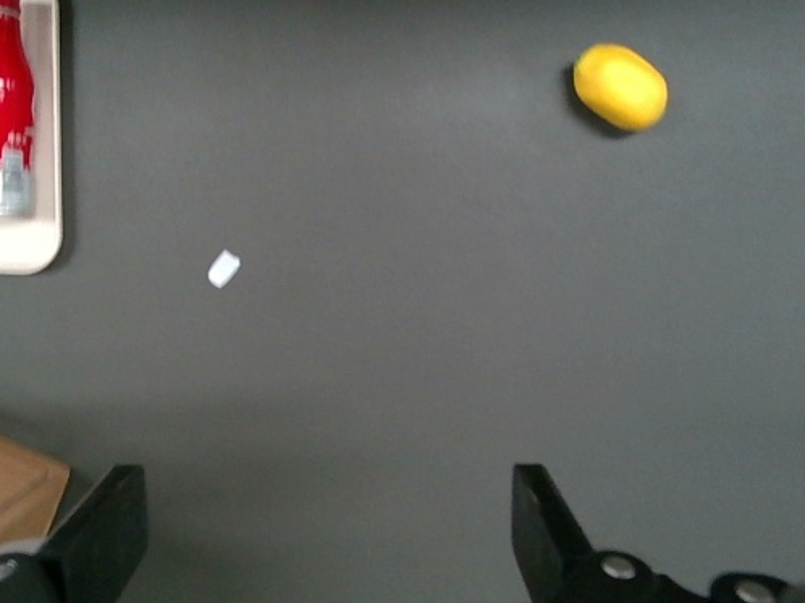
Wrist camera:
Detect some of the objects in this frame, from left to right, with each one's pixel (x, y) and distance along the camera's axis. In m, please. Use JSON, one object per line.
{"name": "small white block", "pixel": [227, 264], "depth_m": 0.562}
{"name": "yellow lemon", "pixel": [623, 88], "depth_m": 0.497}

